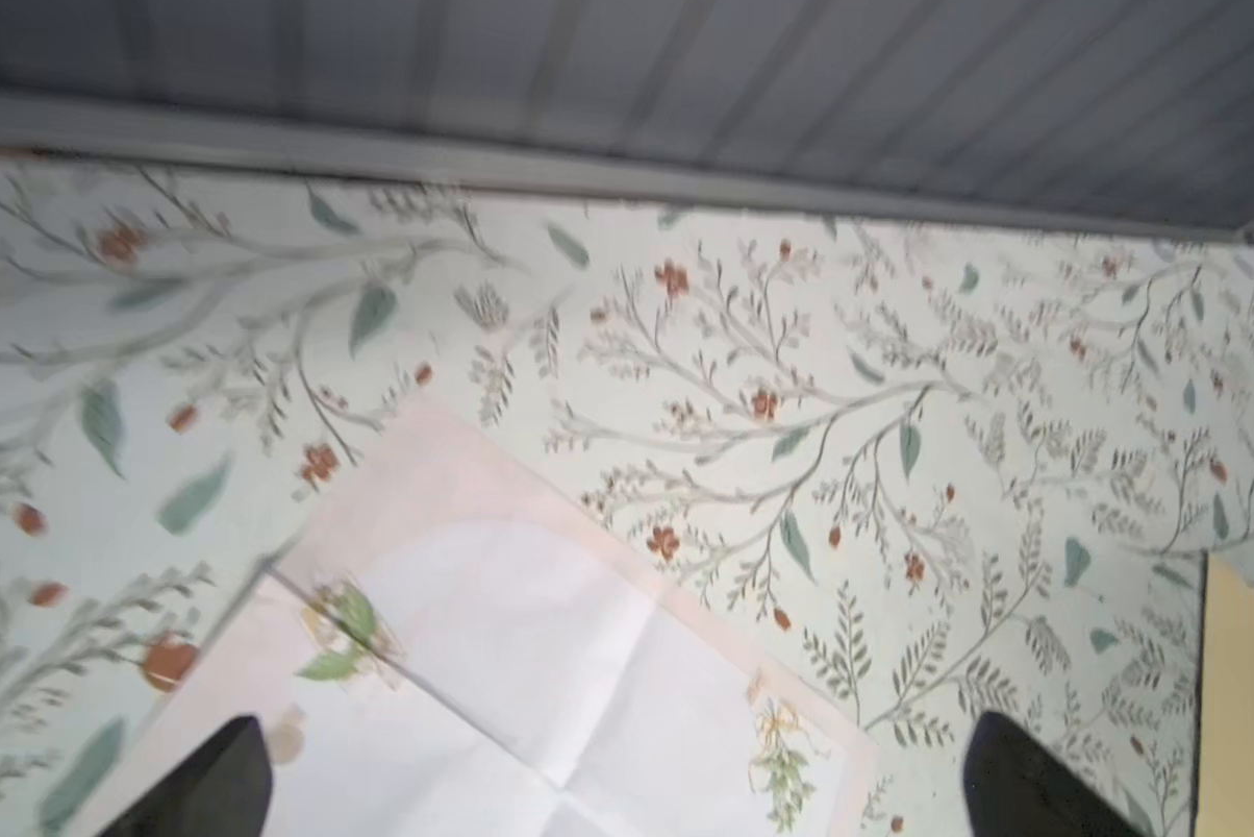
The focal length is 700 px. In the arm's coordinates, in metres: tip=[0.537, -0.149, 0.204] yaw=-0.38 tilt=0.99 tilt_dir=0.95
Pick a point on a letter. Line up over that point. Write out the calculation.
Letter: pixel (548, 759)
Where the gripper would land: (427, 756)
Gap right in the picture ≈ 0.044 m
Gap up in the picture ≈ -0.002 m
Picture right, in the arm's axes = (cos(yaw), sin(yaw)) = (cos(-0.38), sin(-0.38)) = (0.929, -0.371)
Picture up, in the arm's axes = (-sin(yaw), cos(yaw)) = (0.371, 0.929)
Move = gap right × picture right + gap up × picture up = 0.044 × (0.929, -0.371) + (-0.002) × (0.371, 0.929) = (0.040, -0.018) m
Target = tip + move = (0.537, -0.149) + (0.040, -0.018) = (0.577, -0.167) m
Distance to move = √(0.040² + (-0.018)²) = 0.044 m
Lined up to begin with (within 0.02 m)? 0.044 ≥ 0.02, so no
